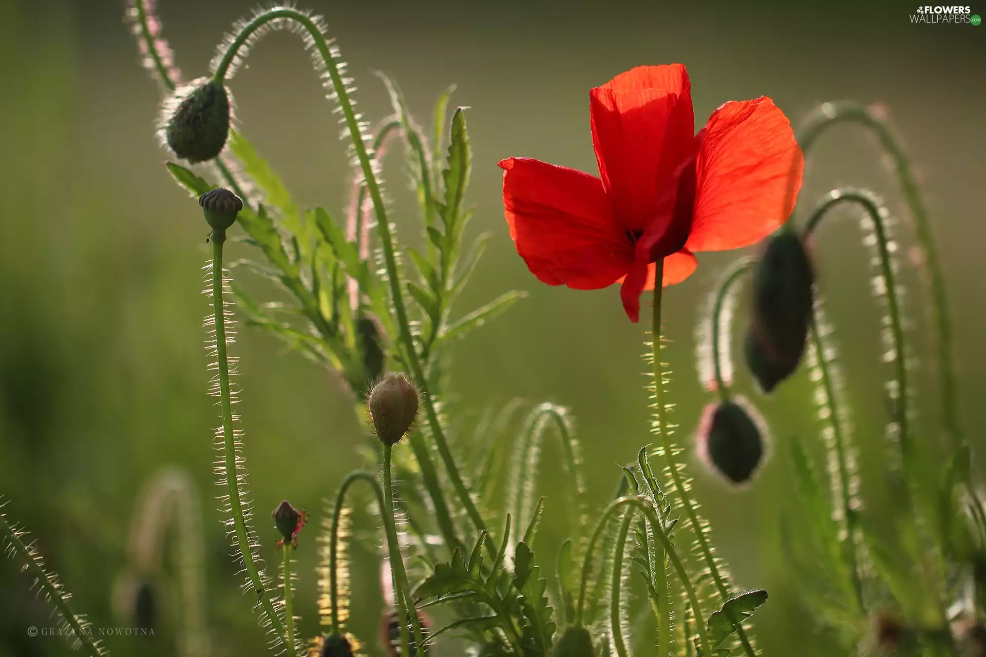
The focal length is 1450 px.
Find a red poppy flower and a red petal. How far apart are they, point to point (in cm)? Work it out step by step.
Red poppy flower: pixel (653, 188), depth ~ 33.2 cm
Red petal: pixel (642, 139), depth ~ 33.0 cm
Offset in the image plane ~ 1.1 cm
Depth offset = 33.2 - 33.0 = 0.2 cm
Distance = sqrt(offset in the image plane**2 + depth offset**2) = sqrt(1.1**2 + 0.2**2) = 1.1 cm
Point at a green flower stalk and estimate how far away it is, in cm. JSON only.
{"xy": [227, 432], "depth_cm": 30.8}
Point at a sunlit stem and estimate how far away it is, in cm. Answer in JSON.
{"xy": [391, 267], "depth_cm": 35.3}
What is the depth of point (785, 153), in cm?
31.9
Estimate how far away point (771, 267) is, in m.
0.351
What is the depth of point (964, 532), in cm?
36.5
